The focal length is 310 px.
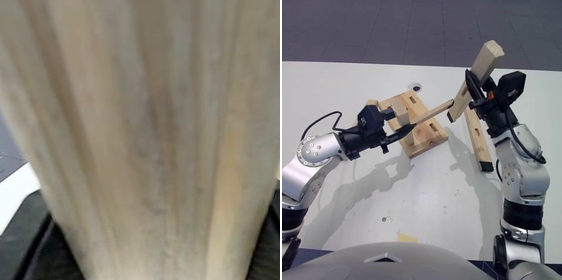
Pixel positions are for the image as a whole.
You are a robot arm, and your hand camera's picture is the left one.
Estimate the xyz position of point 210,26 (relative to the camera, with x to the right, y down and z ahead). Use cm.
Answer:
(0.9, -1.5, 4.3)

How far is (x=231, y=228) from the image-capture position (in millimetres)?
61

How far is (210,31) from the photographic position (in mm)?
43

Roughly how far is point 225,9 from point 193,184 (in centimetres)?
2.9

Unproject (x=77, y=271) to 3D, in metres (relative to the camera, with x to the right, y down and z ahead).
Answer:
(-0.015, 0.031, 0.073)

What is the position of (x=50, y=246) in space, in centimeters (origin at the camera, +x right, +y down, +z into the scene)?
(-1.8, 2.1, 6.4)

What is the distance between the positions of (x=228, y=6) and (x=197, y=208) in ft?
0.12

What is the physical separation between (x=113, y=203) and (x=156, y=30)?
32mm

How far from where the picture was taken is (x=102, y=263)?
0.07 meters

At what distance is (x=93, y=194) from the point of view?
5.9cm

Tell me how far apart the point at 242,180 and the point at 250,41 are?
0.96 inches

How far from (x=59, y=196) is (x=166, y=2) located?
39 millimetres

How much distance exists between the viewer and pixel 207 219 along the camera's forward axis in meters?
0.06

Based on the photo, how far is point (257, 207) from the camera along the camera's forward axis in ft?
0.19

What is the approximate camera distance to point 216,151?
0.174ft

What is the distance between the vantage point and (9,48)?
48mm

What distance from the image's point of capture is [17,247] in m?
0.06
